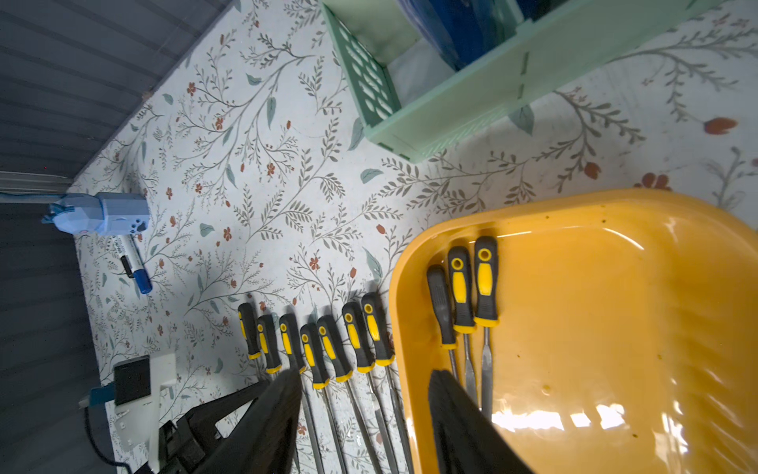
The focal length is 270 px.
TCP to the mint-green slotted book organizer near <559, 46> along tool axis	0.091 metres.
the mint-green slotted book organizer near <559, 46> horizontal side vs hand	Right.
